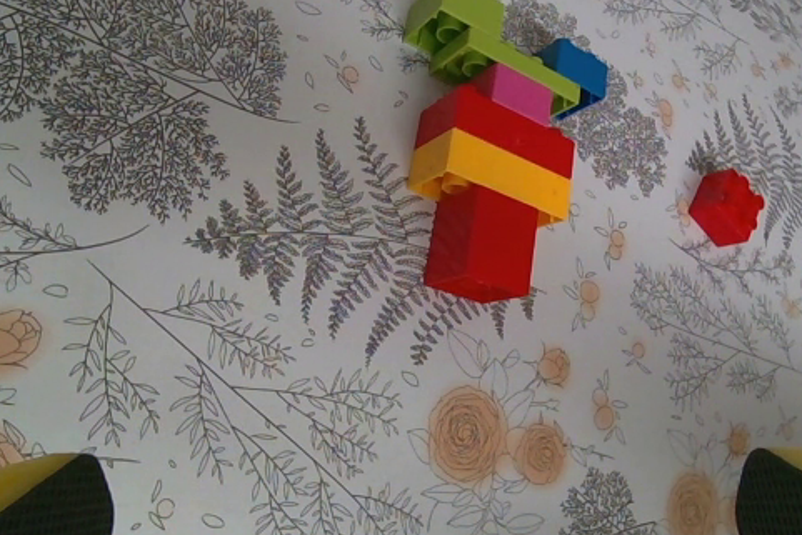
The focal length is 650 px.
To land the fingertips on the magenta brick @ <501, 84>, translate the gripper 3.6 cm right, 1.3 cm up and 20.8 cm forward.
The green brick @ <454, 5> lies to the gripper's right.
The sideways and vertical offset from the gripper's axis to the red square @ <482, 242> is 2.7 cm right and 4.0 cm down.
